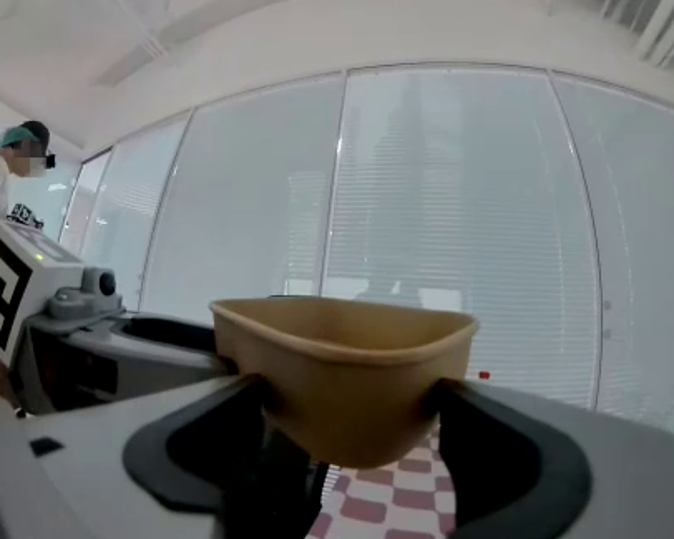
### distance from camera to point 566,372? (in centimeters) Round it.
Close to 66 centimeters.

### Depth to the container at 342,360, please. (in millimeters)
It's about 68 millimeters away.

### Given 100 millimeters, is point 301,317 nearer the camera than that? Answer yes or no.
No

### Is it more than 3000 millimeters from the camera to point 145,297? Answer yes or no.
No

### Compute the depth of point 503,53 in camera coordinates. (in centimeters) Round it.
Point 503,53 sits about 89 centimeters away.

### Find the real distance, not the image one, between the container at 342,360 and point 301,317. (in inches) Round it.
My estimate is 4 inches.

